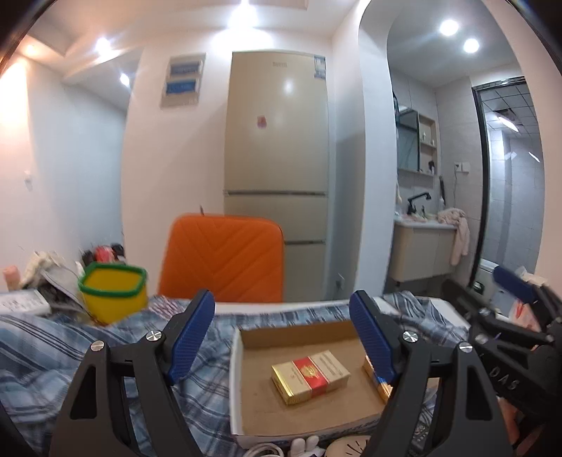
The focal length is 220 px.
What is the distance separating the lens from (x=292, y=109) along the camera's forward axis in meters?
0.965

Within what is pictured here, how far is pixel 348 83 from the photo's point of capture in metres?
1.219

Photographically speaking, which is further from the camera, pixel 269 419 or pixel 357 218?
pixel 357 218

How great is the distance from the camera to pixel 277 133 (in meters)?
0.981

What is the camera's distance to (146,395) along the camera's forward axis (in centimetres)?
4.2

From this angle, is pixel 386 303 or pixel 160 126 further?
pixel 160 126

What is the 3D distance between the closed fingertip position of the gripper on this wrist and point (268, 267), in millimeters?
371

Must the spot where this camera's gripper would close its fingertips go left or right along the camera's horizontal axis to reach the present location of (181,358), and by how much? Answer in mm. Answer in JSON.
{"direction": "left", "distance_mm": 38}

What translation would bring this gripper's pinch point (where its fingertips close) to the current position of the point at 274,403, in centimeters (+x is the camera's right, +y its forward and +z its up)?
(-0.7, 7.3, -17.0)

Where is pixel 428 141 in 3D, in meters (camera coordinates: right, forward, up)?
(1.447, 1.590, 0.907)

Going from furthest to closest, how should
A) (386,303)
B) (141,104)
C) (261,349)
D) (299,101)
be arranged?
(141,104) > (299,101) > (386,303) > (261,349)

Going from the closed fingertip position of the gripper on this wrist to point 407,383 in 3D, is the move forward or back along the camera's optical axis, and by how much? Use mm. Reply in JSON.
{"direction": "back", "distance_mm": 84}

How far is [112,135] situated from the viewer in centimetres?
225.3

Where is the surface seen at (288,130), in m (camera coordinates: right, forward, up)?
(0.040, 0.985, 0.516)

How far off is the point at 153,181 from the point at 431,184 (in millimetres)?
2467

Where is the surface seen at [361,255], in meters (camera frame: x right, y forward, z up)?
(0.500, 1.256, -0.129)

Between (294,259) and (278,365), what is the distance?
873mm

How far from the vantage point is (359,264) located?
49.81 inches

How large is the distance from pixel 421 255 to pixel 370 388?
4.690 feet

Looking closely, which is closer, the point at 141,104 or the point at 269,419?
the point at 269,419

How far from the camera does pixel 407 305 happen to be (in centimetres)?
41.3

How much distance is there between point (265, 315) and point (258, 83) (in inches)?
41.99

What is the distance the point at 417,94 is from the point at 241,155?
78.03 inches

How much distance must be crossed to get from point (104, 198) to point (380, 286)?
3.484 meters

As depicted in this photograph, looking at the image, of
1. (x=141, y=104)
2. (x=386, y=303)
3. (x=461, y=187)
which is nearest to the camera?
(x=386, y=303)

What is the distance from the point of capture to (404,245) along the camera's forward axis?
1.303m

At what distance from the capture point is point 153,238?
1483 mm
